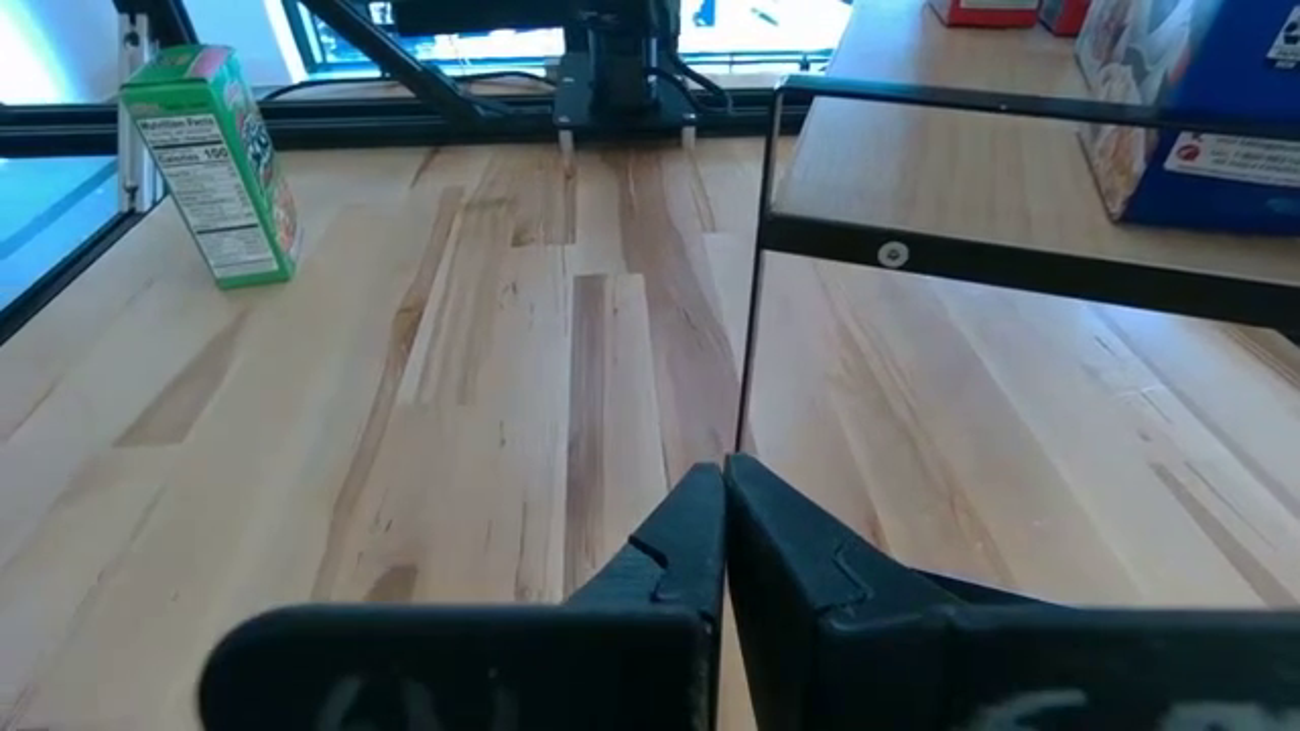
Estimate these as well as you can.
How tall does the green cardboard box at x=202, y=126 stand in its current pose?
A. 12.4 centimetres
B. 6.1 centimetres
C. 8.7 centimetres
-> A
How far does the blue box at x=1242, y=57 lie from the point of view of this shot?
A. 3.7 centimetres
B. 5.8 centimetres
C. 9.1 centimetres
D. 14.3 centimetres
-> D
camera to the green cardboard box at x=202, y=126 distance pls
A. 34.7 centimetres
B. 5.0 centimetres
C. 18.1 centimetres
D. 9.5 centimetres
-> A
